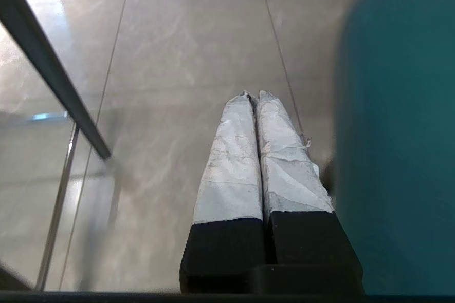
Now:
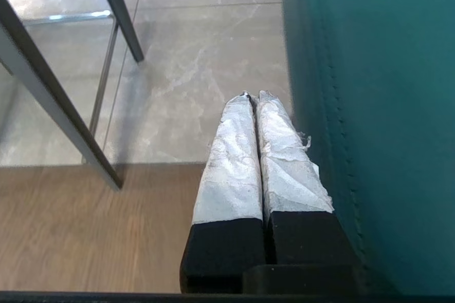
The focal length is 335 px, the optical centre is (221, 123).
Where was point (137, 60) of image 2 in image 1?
[103, 157]
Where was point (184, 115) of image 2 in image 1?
[156, 226]
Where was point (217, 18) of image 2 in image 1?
[190, 102]
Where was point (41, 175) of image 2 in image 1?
out of view
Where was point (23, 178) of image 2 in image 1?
out of view
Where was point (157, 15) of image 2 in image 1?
[126, 100]
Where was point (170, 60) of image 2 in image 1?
[140, 156]
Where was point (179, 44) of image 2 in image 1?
[150, 136]
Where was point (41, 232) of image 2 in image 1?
out of view
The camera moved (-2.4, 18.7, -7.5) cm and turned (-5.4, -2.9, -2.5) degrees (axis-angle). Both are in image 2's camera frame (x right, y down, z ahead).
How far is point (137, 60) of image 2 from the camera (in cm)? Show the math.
In image 1: (103, 157)
Lens distortion: small
With the camera's turn undone = (103, 157) rotated by (5.4, 2.9, 2.5) degrees = (122, 120)
Parallax in y = 120 - 60 = 60 px
Pixels from centre = 120 - 123 = -3 px
Depth = (focal length * move down - pixels from centre * move ahead) / parallax = (335 * 18.7 - (-3) * (-7.5)) / 60 = (6264.5 - 22.5) / 60 = 6242 / 60 = 104.0 cm
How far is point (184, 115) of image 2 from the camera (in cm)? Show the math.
In image 1: (156, 226)
Lens distortion: small
With the camera's turn undone = (156, 226) rotated by (5.4, 2.9, 2.5) degrees = (171, 189)
Parallax in y = 189 - 115 = 74 px
Pixels from centre = 189 - 123 = 66 px
Depth = (focal length * move down - pixels from centre * move ahead) / parallax = (335 * 18.7 - 66 * (-7.5)) / 74 = (6264.5 - (-495)) / 74 = 6759.5 / 74 = 91.3 cm
